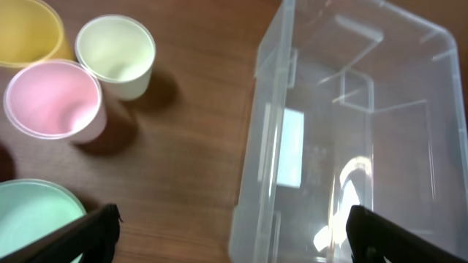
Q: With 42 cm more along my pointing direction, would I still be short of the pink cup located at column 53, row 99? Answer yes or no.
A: No
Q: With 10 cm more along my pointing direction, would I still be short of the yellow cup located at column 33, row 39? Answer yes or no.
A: Yes
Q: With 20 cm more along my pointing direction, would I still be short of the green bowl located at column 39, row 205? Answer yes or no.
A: No
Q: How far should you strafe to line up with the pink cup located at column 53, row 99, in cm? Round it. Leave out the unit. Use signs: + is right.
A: -21
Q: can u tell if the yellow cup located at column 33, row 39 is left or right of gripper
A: left
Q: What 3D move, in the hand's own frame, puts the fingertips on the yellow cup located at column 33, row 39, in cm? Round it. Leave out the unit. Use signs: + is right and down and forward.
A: (-24, -5, 23)
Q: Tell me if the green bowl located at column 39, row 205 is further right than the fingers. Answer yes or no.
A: No
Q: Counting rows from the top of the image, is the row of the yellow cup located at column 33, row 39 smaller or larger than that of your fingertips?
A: Smaller
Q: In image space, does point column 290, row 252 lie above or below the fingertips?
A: Below
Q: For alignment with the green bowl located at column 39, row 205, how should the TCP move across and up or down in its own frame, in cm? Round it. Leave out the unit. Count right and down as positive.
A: (-22, 12)
